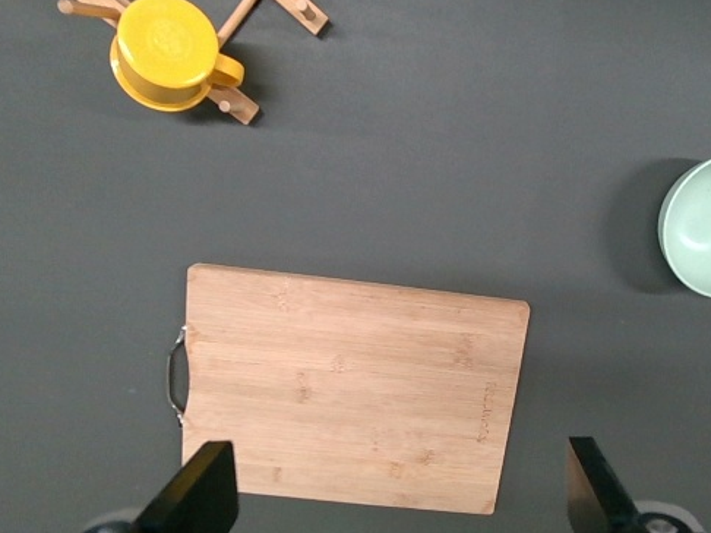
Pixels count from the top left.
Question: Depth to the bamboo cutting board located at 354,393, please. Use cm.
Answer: 57.1 centimetres.

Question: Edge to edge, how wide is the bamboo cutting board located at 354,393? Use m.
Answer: 0.324 metres.

